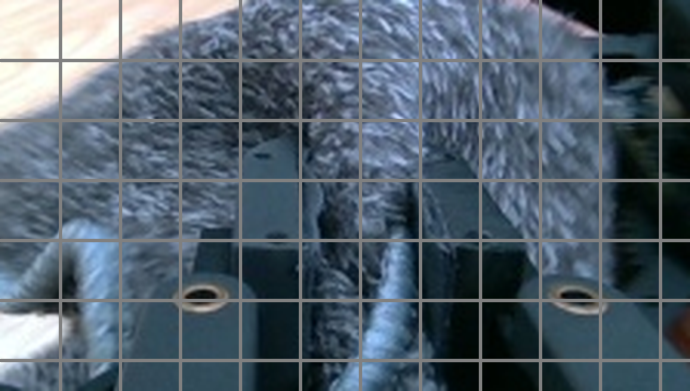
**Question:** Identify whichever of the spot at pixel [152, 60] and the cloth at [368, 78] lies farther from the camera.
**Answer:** the spot at pixel [152, 60]

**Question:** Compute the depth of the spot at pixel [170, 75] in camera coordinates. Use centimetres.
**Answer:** 12.6 cm

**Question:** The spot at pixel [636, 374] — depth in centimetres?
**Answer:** 6.4 cm

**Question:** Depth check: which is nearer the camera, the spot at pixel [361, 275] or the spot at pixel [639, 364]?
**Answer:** the spot at pixel [639, 364]

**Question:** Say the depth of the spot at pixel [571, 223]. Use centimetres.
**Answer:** 11.0 cm

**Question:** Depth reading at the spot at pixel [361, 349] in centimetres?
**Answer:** 8.8 cm

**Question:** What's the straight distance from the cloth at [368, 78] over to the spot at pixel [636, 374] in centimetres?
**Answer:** 5.6 cm

